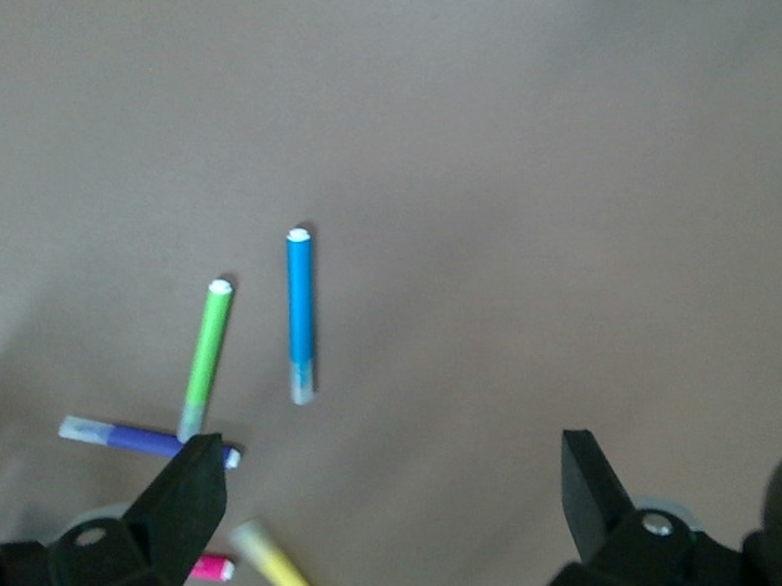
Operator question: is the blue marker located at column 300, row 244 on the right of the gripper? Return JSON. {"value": false}
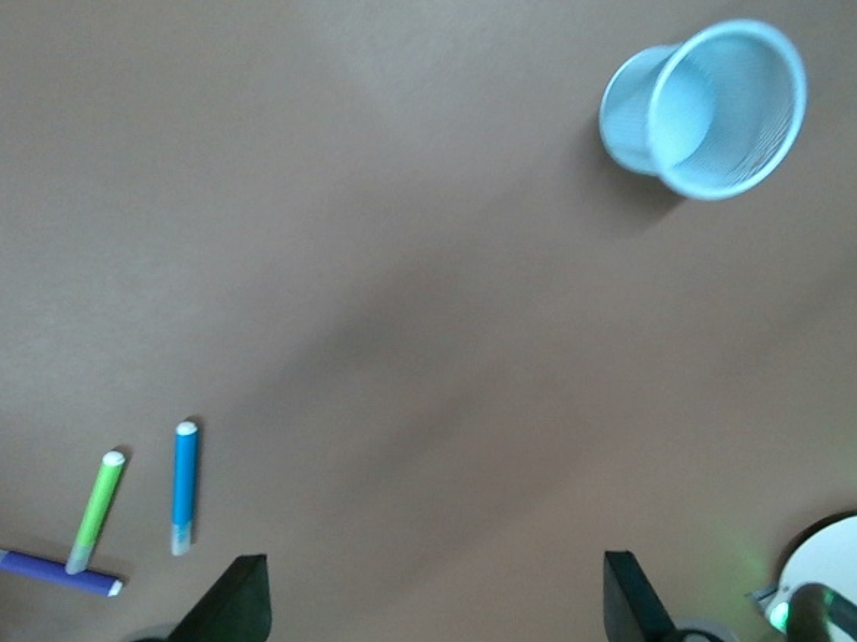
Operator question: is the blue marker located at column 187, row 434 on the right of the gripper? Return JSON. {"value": false}
